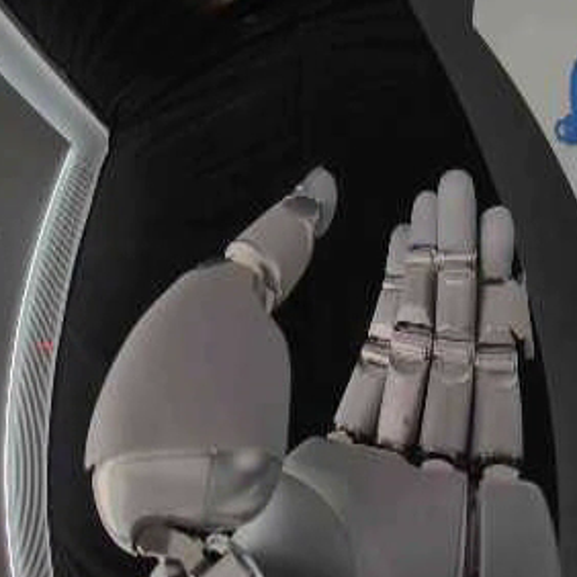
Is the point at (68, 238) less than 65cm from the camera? No.
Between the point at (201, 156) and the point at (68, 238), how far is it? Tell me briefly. I'd say 87.2cm.
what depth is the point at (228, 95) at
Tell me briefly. About 119.3cm from the camera.
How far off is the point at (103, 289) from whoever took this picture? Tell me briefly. That's 129.9cm.
